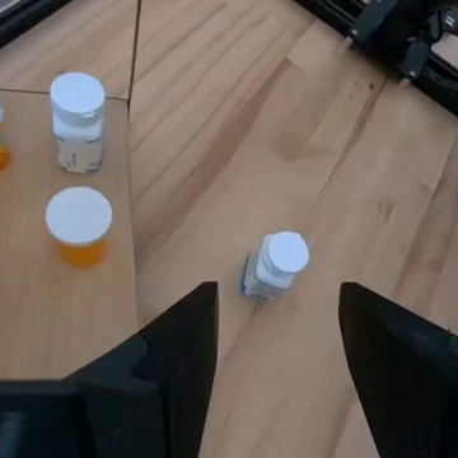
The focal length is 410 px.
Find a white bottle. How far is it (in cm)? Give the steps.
Position in the image: (279, 260)
Endpoints: (255, 252), (292, 281)
Size in pixels = sqrt((292 - 255)^2 + (281 - 252)^2) = 47 px
Real size ≈ 4.3 cm
Depth = focal length * real size / size in pixels = 410 * 4.3 / 47 = 37.5 cm
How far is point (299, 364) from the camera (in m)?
0.416
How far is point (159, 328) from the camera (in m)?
0.076
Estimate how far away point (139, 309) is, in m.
0.389
